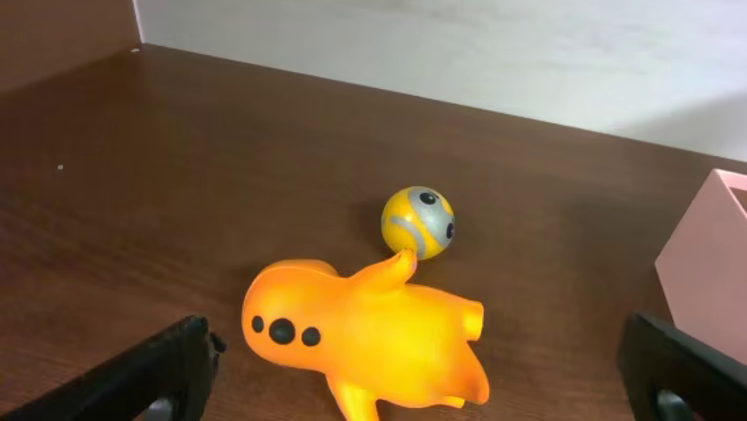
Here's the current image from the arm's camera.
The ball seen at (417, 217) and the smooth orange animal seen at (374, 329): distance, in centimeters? approx. 10.7 cm
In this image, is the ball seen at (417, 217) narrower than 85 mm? yes
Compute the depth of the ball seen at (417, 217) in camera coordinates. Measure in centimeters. approx. 30.6 cm
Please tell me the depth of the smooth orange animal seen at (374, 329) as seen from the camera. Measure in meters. approx. 0.215 m
